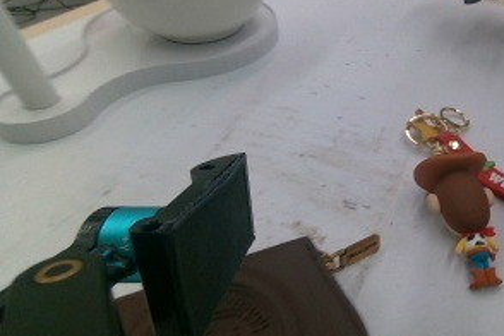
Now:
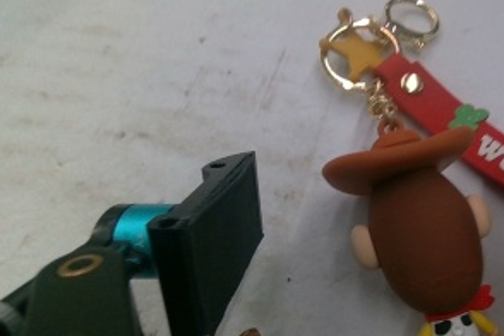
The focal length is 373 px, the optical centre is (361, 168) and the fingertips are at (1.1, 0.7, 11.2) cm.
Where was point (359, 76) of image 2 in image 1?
[426, 140]
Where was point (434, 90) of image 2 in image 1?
[466, 149]
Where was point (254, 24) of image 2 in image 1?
[368, 113]
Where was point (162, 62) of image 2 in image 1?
[319, 126]
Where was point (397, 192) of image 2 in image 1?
[450, 178]
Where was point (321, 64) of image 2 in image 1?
[404, 134]
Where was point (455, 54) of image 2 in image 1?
[477, 137]
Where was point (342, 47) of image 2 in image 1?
[417, 126]
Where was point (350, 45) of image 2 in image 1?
[422, 126]
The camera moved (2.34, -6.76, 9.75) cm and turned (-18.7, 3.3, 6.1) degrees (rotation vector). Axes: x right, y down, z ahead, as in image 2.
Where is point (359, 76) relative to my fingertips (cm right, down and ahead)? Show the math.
Same point in image 1: (426, 140)
Lens distortion: small
With the camera's turn undone = (426, 140) rotated by (18.7, -3.3, -6.1) degrees = (398, 4)
Parallax in y = 4 − 76 = -72 px
Pixels from centre = 4 − 168 = -164 px
Depth = (focal length × move down − pixels from centre × move ahead) / parallax = (373 × (-6.76) − (-164) × 9.75) / (-72) = (-2521.48 − (-1599)) / (-72) = -922.48 / (-72) = 12.8 cm
Right of the camera = (x − centre x) × depth / focal length = (359 − 361) × 12.8 / 373 = -0.1 cm
Down from the camera = (y − centre y) × depth / focal length = (76 − 168) × 12.8 / 373 = -3.2 cm
From the fingertips = (right, down, depth) − fingertips = (-0.1, -3.2, 12.8) − (1.1, 0.7, 11.2) = (-1.2, -3.9, 1.6) cm
Between the fingers? no
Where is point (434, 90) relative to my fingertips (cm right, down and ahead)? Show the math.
Same point in image 1: (466, 149)
Lens distortion: small
With the camera's turn undone = (466, 149) rotated by (18.7, -3.3, -6.1) degrees = (441, 11)
Parallax in y = 11 − 90 = -79 px
Pixels from centre = 11 − 168 = -157 px
Depth = (focal length × move down − pixels from centre × move ahead) / parallax = (373 × (-6.76) − (-157) × 9.75) / (-79) = (-2521.48 − (-1530.75)) / (-79) = -990.73 / (-79) = 12.5 cm
Right of the camera = (x − centre x) × depth / focal length = (434 − 361) × 12.5 / 373 = 2.4 cm
Down from the camera = (y − centre y) × depth / focal length = (90 − 168) × 12.5 / 373 = -2.6 cm
From the fingertips = (right, down, depth) − fingertips = (2.4, -2.6, 12.5) − (1.1, 0.7, 11.2) = (1.3, -3.3, 1.3) cm
Between the fingers? no
